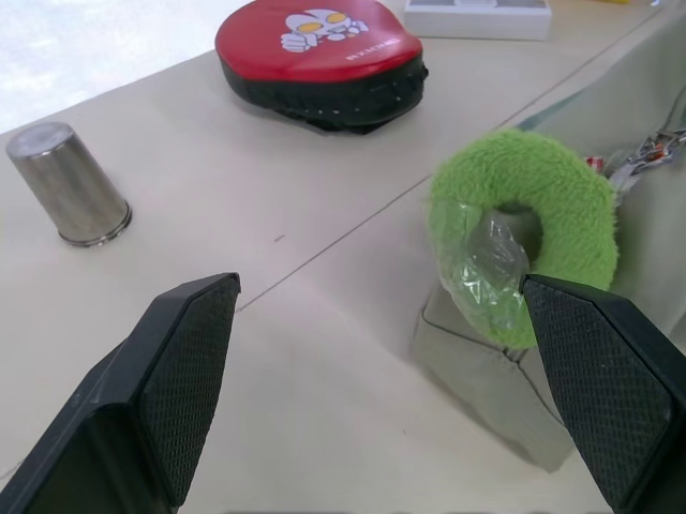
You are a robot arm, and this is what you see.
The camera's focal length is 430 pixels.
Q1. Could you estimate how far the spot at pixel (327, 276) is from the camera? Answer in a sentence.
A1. The camera sees the spot at pixel (327, 276) at a depth of 31.6cm.

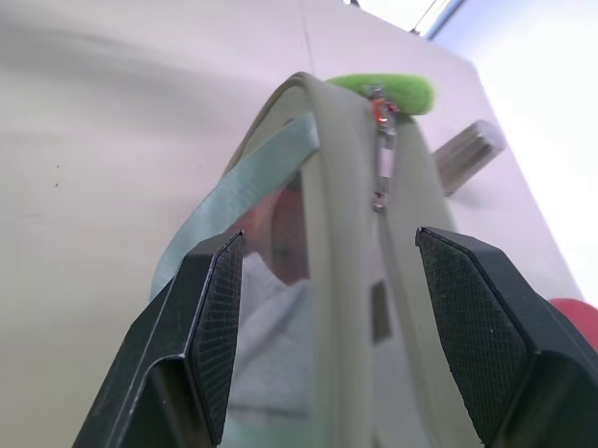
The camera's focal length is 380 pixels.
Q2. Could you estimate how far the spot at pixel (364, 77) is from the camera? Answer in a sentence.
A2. The camera sees the spot at pixel (364, 77) at a depth of 18.4cm.

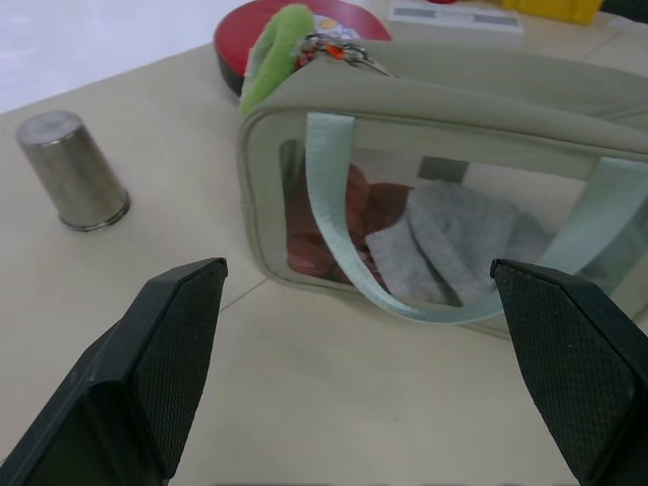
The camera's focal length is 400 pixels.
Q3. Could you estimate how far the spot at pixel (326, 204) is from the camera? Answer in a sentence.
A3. The camera sees the spot at pixel (326, 204) at a depth of 23.4cm.

